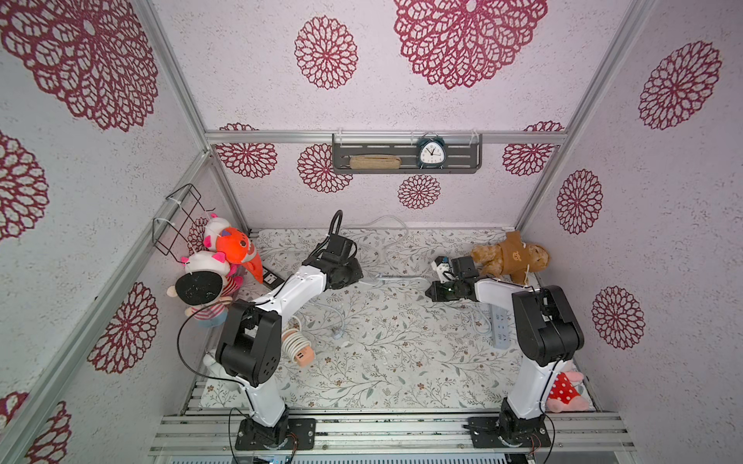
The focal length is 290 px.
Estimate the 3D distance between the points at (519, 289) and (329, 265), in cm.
41.7
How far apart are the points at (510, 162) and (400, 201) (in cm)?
42.8
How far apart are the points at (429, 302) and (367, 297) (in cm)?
22.2
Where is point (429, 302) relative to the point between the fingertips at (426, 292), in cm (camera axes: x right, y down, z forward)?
1.3, 3.4, 1.0
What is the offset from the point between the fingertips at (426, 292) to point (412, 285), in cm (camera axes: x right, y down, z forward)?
-4.3, -1.9, 5.1
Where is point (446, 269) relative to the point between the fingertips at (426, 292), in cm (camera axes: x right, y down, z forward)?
4.9, -8.6, -8.0
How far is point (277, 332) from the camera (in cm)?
49.0
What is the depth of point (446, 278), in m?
0.924
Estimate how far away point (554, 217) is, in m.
1.060
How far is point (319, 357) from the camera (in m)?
0.888
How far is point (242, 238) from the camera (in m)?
0.928
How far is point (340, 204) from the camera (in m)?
1.192
